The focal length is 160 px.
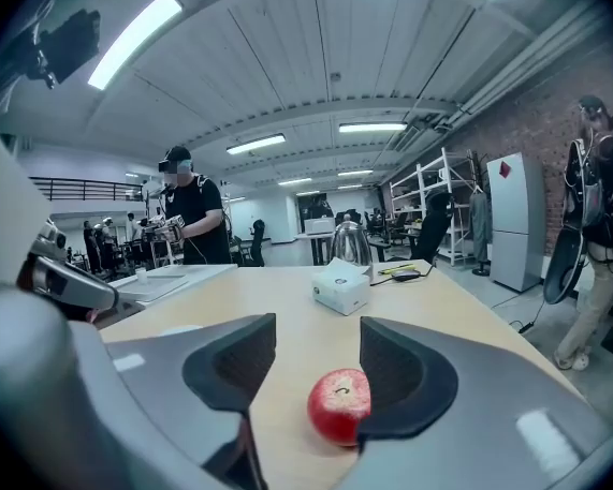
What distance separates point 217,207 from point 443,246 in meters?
3.897

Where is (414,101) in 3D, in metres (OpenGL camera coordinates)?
(1.685, 2.296, -1.718)

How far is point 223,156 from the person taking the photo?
11.361ft

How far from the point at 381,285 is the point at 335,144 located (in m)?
4.053

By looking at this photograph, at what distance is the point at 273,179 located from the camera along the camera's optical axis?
4.715 meters

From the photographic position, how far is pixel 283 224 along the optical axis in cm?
483.3

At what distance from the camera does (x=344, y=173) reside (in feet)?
14.601

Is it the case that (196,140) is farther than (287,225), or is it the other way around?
(287,225)

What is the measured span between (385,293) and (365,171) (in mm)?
4769

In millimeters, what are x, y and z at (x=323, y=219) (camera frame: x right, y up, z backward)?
(268, 407, -2526)

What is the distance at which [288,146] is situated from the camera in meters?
3.497

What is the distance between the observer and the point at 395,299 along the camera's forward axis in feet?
1.238

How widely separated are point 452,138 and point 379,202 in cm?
266.7

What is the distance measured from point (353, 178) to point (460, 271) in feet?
12.258

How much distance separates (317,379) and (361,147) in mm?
4622

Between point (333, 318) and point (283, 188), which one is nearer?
point (333, 318)

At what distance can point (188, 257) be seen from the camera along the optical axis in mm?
1149

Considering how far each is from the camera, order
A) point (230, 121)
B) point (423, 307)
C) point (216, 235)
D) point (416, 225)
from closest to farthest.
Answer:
point (423, 307) < point (216, 235) < point (230, 121) < point (416, 225)

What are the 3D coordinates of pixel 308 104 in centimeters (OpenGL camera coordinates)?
(-0.4, 219.7, -205.8)

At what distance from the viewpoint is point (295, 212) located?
16.570ft

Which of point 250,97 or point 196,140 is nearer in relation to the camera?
point 250,97

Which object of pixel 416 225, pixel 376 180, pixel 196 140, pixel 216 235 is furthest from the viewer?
pixel 376 180

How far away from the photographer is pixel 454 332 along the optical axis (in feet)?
0.686
